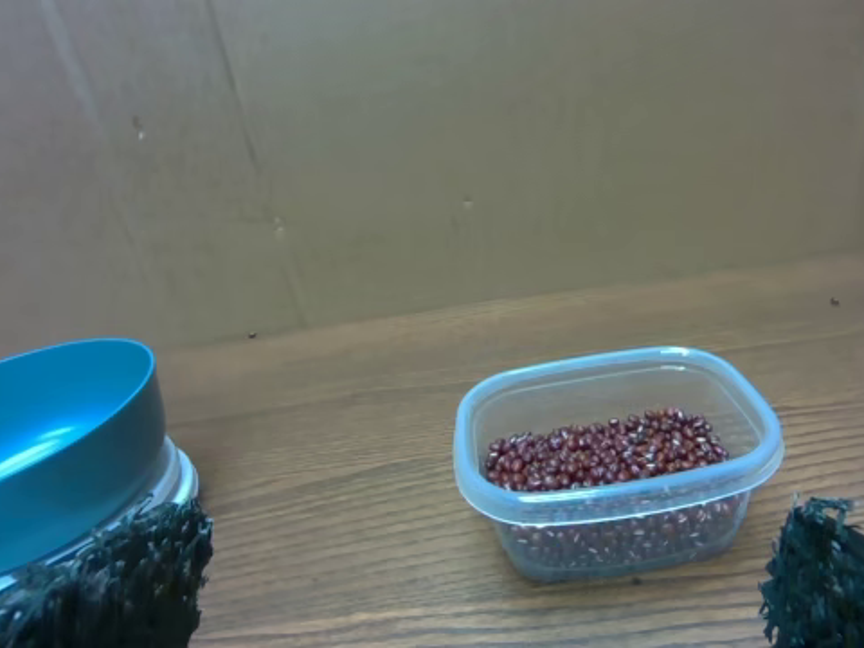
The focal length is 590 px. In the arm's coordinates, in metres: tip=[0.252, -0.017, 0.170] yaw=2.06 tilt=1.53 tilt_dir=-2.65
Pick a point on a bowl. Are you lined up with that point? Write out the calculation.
Bowl: at (44, 422)
Going straight down, the gripper lands: below the image
Offset right in the image ≈ -0.330 m
Offset up in the image ≈ 0.254 m
Image right, in the arm's axes = (cos(yaw), sin(yaw)) = (cos(2.06), sin(2.06)) = (-0.470, 0.883)
Image up, in the arm's axes = (-sin(yaw), cos(yaw)) = (-0.883, -0.470)
Move = offset right × image right + offset up × image up = -0.330 × (-0.470, 0.883) + 0.254 × (-0.883, -0.470) = (-0.069, -0.411) m
Target = tip + move = (0.252, -0.017) + (-0.069, -0.411) = (0.183, -0.428) m
Distance to move = √((-0.069)² + (-0.411)²) = 0.417 m
Lined up (within 0.02 m)? 0.417 ≥ 0.02, so no
